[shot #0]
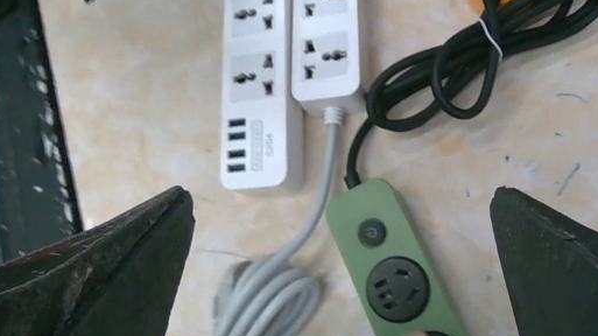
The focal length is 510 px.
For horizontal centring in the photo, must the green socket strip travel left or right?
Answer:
Left.
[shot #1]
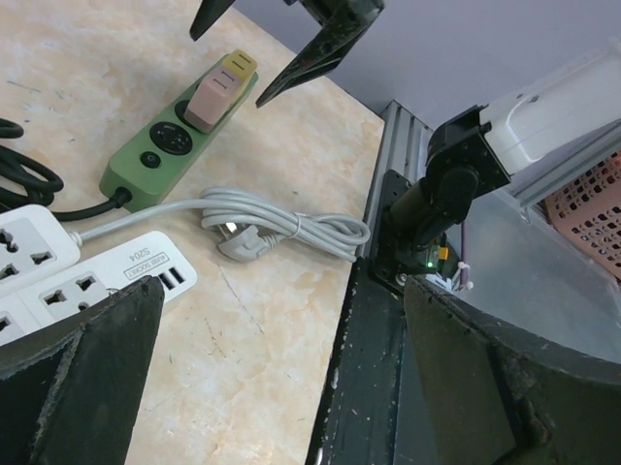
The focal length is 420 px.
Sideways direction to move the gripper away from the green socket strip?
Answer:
Right.
